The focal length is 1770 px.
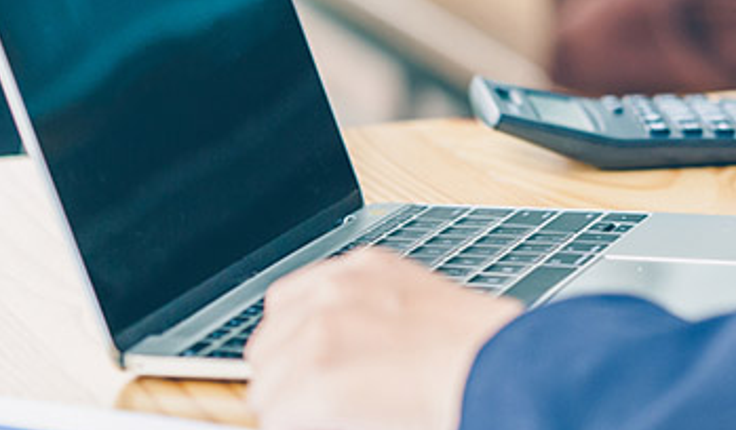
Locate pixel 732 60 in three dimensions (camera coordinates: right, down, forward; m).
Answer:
(0.47, -0.20, 2.27)

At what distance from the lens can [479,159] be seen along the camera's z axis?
103 centimetres

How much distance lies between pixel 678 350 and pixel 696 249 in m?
0.23

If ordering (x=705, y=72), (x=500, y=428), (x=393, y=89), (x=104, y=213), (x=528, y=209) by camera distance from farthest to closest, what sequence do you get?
(x=393, y=89), (x=705, y=72), (x=528, y=209), (x=104, y=213), (x=500, y=428)

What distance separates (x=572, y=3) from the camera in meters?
2.47

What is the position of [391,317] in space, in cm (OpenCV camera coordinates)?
(1, 4, 66)

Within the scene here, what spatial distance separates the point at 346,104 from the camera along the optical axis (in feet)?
11.9

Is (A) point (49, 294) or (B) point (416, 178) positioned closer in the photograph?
(A) point (49, 294)

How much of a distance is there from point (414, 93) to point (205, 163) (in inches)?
106

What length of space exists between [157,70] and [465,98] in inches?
97.4

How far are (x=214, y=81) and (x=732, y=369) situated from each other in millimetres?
319

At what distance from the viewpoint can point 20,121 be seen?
701mm

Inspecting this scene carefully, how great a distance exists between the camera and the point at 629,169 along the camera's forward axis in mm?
1001

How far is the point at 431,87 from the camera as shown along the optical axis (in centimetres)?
343

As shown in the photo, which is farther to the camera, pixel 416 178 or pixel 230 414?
pixel 416 178

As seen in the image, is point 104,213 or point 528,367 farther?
point 104,213

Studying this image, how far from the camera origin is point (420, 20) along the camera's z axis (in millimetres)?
3516

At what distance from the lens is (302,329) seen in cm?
67

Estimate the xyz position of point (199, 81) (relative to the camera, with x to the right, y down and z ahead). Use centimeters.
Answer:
(-8, -6, 81)

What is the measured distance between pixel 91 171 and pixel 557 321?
0.22 metres

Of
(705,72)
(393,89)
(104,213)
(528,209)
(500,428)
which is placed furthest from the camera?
(393,89)

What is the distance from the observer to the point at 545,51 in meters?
2.77

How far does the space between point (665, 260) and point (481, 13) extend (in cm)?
252
